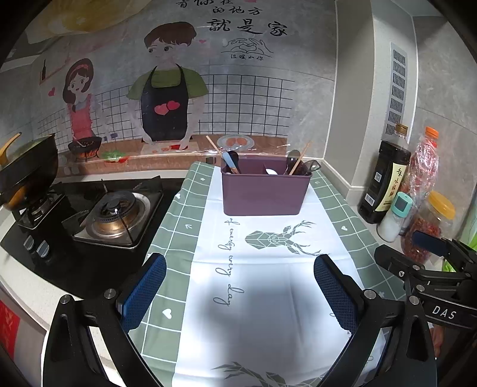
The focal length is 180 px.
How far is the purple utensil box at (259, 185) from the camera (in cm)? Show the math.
Real size ~ 18.1 cm
Endpoints: (222, 185), (307, 185)
Size in the image = 307 - 222 = 85 px
Depth = focal length * real size / size in the image = 180 * 18.1 / 85 = 38.3 cm
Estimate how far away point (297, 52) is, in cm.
39.8
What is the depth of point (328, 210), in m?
0.432
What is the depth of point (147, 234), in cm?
33.5
